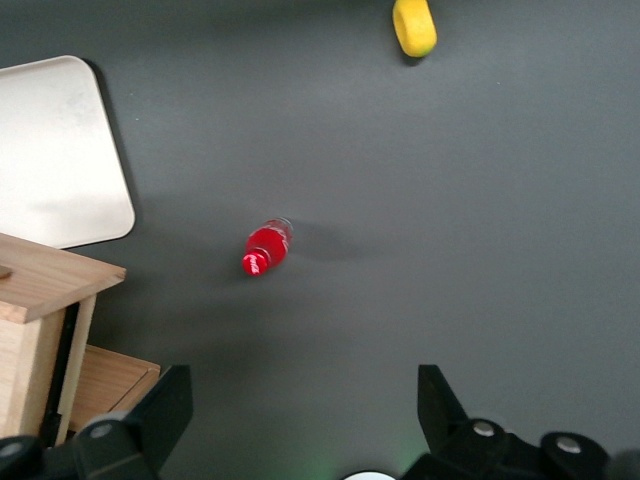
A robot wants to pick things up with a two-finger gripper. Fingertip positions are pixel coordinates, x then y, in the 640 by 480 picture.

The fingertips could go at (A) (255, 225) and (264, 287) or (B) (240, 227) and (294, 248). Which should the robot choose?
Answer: A

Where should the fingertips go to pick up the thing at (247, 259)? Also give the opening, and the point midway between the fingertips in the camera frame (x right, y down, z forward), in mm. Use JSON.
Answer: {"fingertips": [[234, 245], [288, 264]], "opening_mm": 66, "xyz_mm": [-73, 17, 448]}

